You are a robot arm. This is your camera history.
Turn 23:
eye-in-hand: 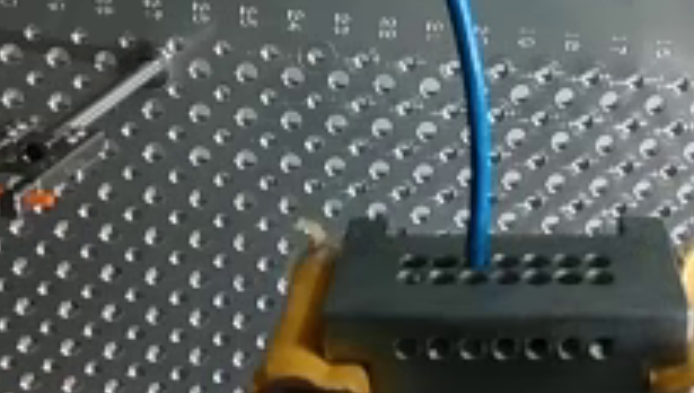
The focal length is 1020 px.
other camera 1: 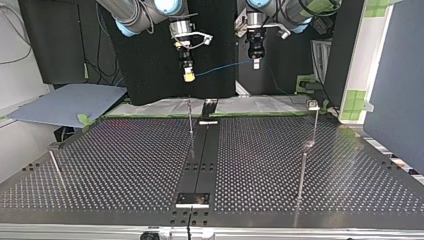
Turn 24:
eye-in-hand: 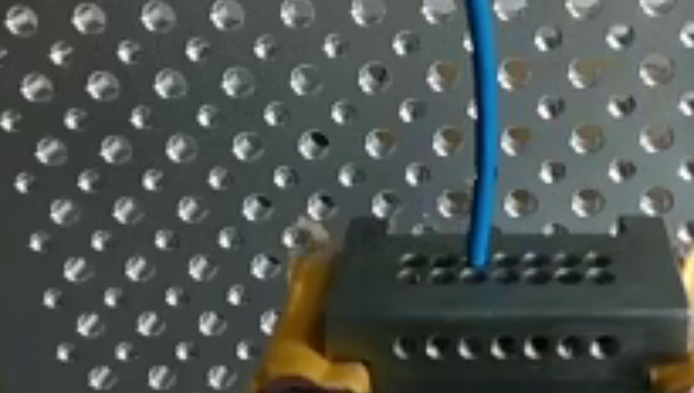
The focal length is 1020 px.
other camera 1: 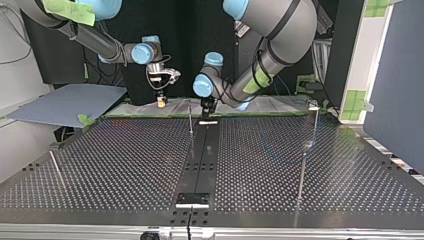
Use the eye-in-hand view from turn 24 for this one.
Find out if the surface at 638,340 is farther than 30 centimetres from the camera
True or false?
False
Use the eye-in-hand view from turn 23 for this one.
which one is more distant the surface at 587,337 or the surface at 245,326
The surface at 245,326
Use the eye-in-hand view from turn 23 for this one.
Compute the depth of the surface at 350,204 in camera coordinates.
46.7 centimetres
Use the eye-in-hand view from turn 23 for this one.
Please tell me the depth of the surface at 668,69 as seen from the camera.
42.7 centimetres
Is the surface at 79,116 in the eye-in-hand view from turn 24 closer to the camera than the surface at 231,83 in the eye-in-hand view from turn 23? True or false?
True
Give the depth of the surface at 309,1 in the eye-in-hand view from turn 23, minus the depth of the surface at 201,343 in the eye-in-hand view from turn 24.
9.6 centimetres
